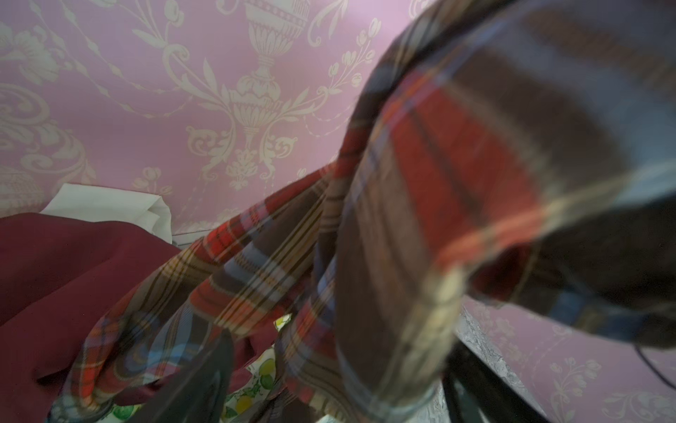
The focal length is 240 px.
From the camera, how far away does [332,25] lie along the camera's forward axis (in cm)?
33.0

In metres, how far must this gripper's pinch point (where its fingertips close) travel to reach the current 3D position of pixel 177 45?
0.328

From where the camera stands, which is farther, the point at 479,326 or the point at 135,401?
the point at 479,326

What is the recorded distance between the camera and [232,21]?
27.3 centimetres

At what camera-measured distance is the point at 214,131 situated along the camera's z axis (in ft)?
1.167

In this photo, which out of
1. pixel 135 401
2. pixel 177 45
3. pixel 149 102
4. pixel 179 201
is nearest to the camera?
pixel 135 401

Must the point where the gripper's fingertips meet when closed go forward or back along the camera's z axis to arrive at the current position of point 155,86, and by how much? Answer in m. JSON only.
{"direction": "forward", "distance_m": 0.186}

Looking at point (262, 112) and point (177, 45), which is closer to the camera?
point (177, 45)

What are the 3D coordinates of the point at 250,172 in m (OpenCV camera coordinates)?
(-0.161, -0.061, 0.450)

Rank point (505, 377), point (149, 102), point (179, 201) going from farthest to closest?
point (505, 377) → point (179, 201) → point (149, 102)

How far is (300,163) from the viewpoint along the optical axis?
500 mm

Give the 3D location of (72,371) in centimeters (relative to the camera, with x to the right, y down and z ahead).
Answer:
(-19.0, 11.1, 17.1)

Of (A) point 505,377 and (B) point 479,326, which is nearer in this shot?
(A) point 505,377

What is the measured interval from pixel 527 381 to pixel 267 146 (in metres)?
0.869

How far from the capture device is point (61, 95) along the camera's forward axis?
24.6 cm

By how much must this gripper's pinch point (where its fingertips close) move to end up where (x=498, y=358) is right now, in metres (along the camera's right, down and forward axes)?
(0.435, 0.325, 0.537)

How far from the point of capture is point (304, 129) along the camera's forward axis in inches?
17.36

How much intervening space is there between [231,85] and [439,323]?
359 mm

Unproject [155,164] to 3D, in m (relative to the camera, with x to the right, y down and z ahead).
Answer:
(-0.264, -0.058, 0.347)

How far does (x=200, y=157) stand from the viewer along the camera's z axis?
37.4cm

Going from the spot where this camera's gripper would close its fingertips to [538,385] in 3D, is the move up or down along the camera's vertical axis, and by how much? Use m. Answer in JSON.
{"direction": "down", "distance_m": 0.397}

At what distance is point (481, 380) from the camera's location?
0.220ft

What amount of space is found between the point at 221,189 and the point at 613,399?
0.961m

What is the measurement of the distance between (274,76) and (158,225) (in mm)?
285

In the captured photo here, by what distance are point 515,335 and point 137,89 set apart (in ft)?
3.148

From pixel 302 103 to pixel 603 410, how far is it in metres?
0.929

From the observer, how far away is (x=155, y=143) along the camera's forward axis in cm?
32.5
